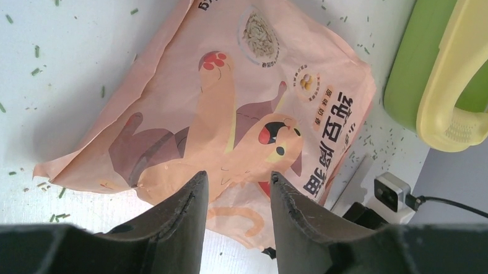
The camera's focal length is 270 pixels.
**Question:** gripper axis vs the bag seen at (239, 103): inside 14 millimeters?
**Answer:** nope

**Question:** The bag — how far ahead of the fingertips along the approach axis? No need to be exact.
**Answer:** around 92 millimeters

